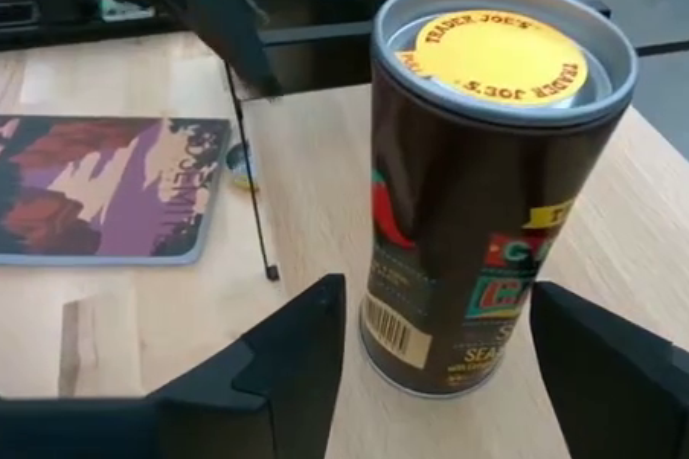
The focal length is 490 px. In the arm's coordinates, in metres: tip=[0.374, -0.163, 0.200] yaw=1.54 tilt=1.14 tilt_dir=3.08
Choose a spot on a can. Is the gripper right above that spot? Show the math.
Can: at (506, 64)
Going straight down, the gripper lands at: (419, 408)
Error right in the picture ~ 0.008 m
Error up in the picture ~ 0.024 m
Picture right, in the arm's axes = (cos(yaw), sin(yaw)) = (cos(1.54), sin(1.54)) = (0.031, 1.000)
Picture up, in the arm's axes = (-sin(yaw), cos(yaw)) = (-1.000, 0.031)
Move = error right * picture right + error up * picture up = 0.008 * (0.031, 1.000) + 0.024 * (-1.000, 0.031) = (-0.024, 0.009) m
Target = tip + move = (0.374, -0.163) + (-0.024, 0.009) = (0.350, -0.154) m
Distance to move = sqrt((-0.024)**2 + 0.009**2) = 0.026 m
Lined up (within 0.02 m)? 0.026 >= 0.02, so no
